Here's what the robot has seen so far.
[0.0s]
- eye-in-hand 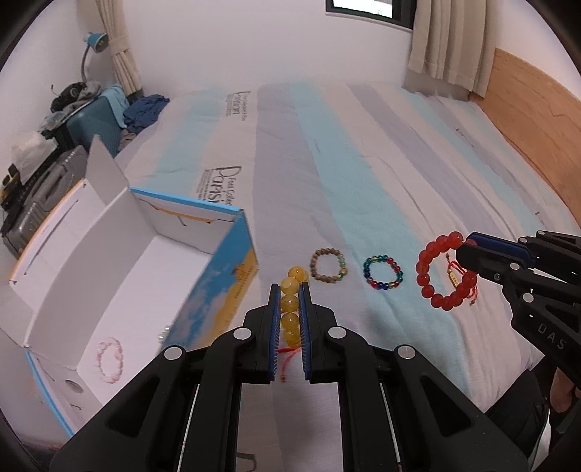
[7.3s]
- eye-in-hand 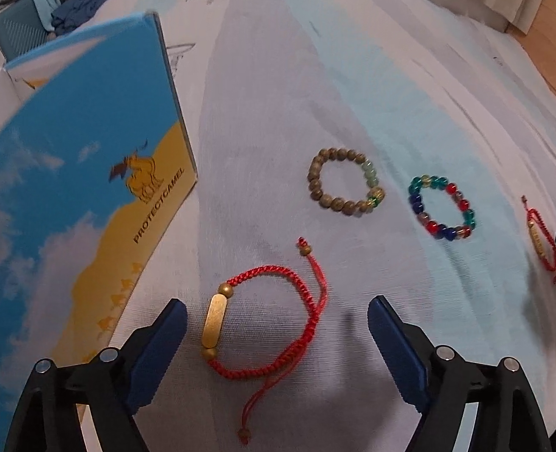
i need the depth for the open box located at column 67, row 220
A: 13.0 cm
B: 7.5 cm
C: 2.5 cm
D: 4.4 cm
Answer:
B: 7.5 cm
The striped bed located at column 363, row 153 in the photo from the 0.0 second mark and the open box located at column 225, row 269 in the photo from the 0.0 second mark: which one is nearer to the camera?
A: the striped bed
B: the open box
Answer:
B: the open box
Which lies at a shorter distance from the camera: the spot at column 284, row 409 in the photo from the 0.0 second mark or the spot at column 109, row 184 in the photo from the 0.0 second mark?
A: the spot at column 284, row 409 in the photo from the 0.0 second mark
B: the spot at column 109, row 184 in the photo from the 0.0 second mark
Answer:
A: the spot at column 284, row 409 in the photo from the 0.0 second mark
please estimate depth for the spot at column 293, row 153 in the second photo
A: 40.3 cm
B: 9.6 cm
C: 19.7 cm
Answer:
C: 19.7 cm
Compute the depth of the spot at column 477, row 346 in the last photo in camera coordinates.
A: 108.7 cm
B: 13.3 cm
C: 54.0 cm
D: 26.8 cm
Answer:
B: 13.3 cm
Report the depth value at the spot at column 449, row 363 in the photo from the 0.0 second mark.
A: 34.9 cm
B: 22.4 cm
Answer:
B: 22.4 cm
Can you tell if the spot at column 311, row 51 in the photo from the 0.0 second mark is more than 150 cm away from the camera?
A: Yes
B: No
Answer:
B: No
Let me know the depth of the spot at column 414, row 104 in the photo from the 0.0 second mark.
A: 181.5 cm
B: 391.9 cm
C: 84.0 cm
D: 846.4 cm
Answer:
C: 84.0 cm
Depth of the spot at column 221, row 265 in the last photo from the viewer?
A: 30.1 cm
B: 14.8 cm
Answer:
B: 14.8 cm
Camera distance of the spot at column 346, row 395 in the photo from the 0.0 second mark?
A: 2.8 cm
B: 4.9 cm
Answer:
B: 4.9 cm
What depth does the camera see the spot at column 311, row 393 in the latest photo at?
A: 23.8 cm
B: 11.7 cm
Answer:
B: 11.7 cm
